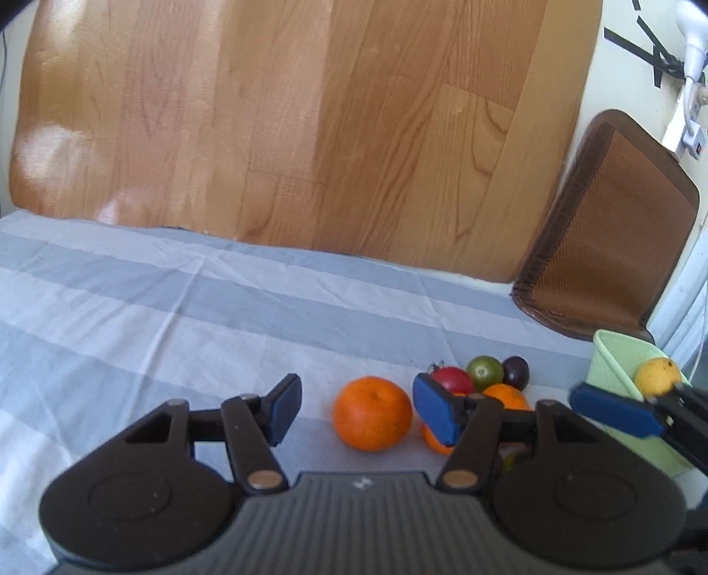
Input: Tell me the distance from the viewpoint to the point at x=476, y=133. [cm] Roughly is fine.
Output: 31 centimetres.
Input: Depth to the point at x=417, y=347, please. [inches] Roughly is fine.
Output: 10 inches.
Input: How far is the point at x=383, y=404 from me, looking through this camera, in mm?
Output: 154 millimetres.
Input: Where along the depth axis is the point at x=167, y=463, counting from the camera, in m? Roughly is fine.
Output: 0.06 metres.
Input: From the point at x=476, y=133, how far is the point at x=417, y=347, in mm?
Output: 239 millimetres.
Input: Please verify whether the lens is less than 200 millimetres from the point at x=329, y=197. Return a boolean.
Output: False
